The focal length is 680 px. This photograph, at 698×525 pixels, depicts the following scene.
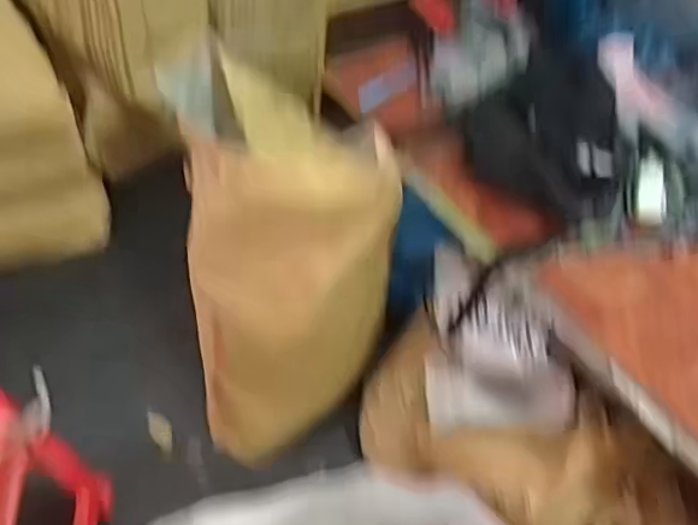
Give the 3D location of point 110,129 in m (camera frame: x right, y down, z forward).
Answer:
(-0.612, -0.341, 1.740)

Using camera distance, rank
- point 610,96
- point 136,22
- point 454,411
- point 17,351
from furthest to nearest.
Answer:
point 17,351
point 136,22
point 454,411
point 610,96

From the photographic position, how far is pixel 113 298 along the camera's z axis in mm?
1879

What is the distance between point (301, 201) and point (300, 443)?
63.6cm

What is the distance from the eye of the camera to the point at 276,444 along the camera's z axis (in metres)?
1.403

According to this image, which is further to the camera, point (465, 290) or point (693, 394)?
point (465, 290)

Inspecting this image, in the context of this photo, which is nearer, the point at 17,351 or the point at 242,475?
the point at 242,475

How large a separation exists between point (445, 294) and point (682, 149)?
39.6 cm

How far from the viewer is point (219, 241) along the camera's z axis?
1116 millimetres

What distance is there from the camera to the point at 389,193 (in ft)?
3.313

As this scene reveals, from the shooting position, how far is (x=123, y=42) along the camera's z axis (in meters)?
1.581

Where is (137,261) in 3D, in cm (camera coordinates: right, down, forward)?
(-58.5, -0.2, 188.2)

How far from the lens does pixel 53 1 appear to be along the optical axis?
5.324 ft

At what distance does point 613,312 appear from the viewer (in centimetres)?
85.6

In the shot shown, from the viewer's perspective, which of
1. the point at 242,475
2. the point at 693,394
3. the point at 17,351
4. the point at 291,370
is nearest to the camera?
the point at 693,394

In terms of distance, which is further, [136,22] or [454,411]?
[136,22]

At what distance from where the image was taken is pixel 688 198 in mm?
945

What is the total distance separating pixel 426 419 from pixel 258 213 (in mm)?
478

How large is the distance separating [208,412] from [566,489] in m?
0.790

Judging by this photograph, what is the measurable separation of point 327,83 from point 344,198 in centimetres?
23.6

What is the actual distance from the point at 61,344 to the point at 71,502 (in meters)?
0.716

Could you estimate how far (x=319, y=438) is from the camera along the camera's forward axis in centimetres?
147.8

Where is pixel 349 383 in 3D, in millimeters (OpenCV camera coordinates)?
(1, 248, 1390)
